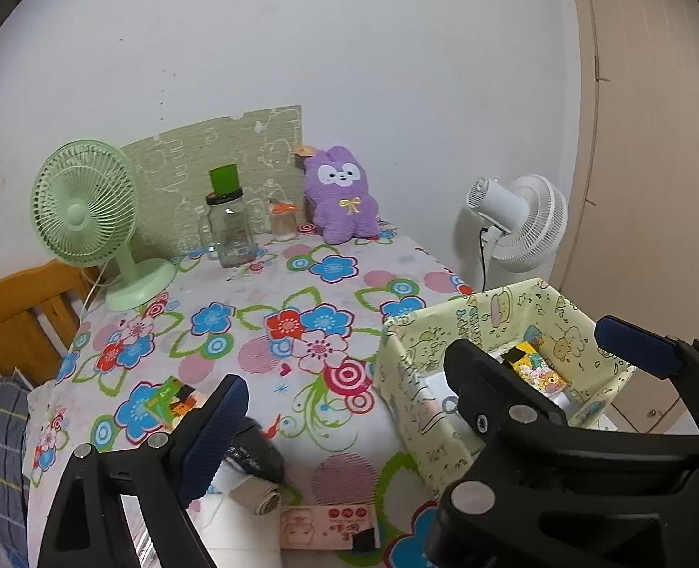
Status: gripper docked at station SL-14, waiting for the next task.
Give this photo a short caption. Black gripper fingers reach over a cluttered table with two fans and a soft toy by the wall.
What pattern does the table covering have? It has a bright print of flowers, leaves and circles on a pale background.
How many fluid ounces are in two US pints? 32 US fluid ounces
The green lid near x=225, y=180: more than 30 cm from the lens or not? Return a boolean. True
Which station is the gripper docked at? The gripper is docked at station SL-14.
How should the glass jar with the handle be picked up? Grip it gently but firmly around the body and keep it upright, since glass can break.
